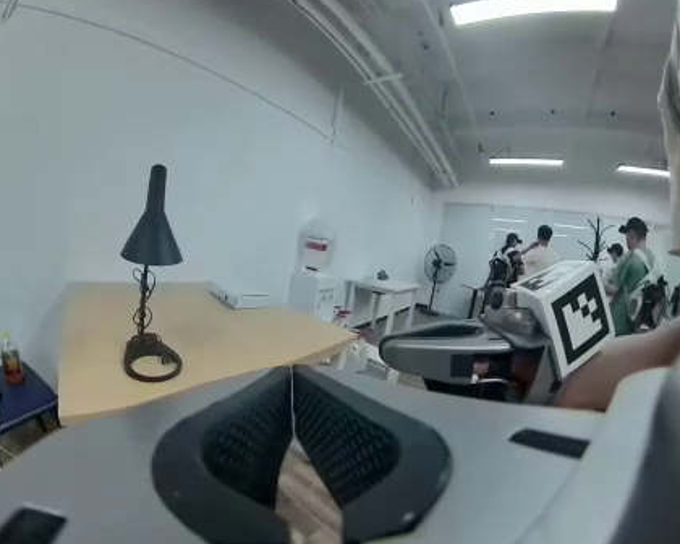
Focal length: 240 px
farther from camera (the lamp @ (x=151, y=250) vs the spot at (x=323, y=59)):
the spot at (x=323, y=59)
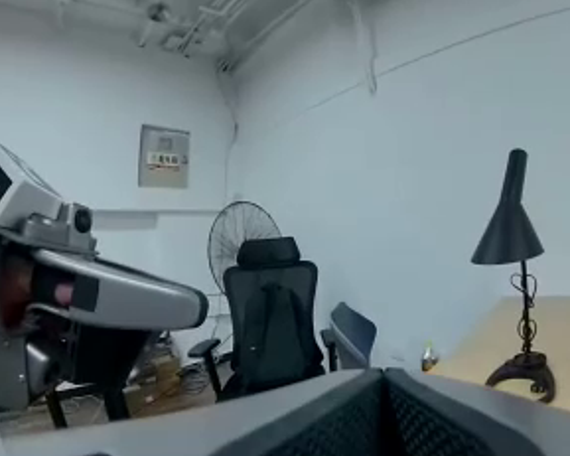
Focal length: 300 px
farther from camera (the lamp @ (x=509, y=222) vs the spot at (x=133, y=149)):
the spot at (x=133, y=149)
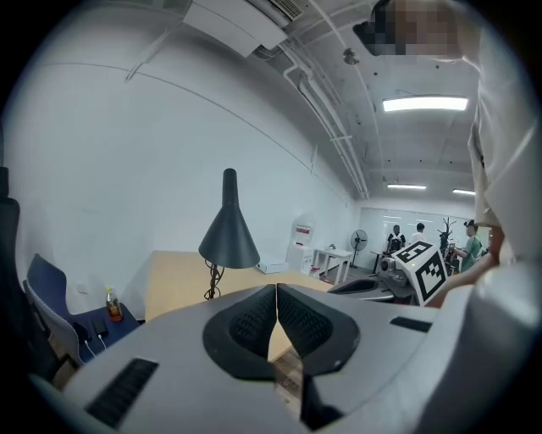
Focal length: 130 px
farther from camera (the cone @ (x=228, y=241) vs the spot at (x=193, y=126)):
the spot at (x=193, y=126)
